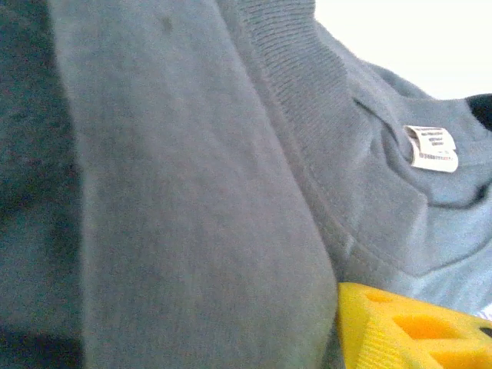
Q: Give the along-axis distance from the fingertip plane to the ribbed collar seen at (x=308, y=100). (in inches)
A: 1.4 inches.
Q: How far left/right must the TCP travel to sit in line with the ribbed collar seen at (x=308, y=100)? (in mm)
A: 21 millimetres to the right.
